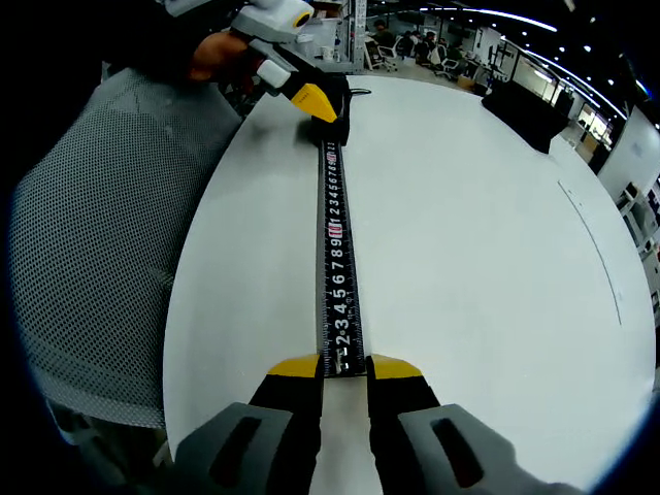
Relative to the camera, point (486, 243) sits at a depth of 7 in.
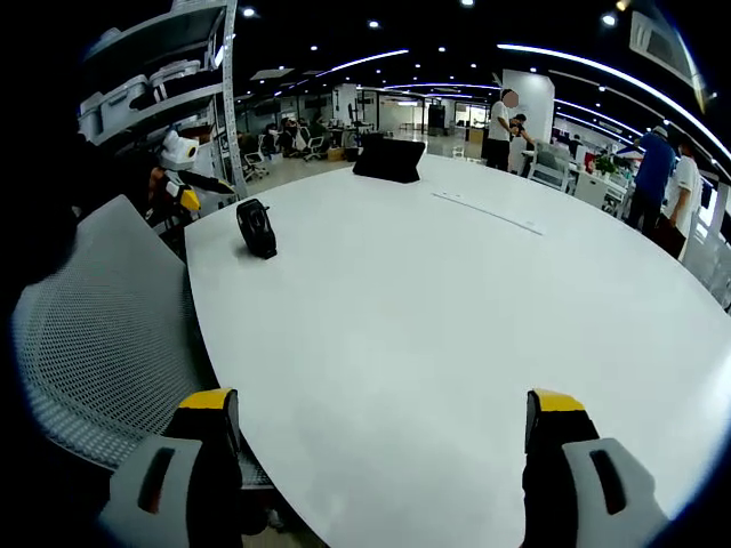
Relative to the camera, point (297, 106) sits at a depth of 187 in.
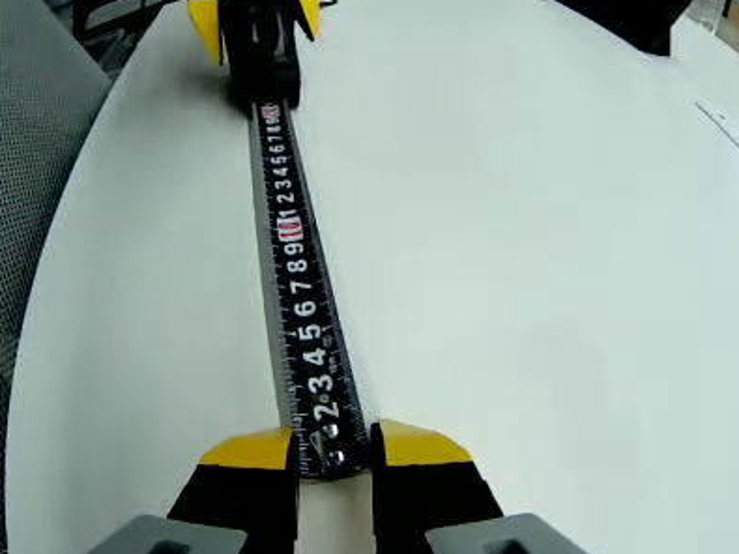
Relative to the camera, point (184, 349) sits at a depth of 6 in.
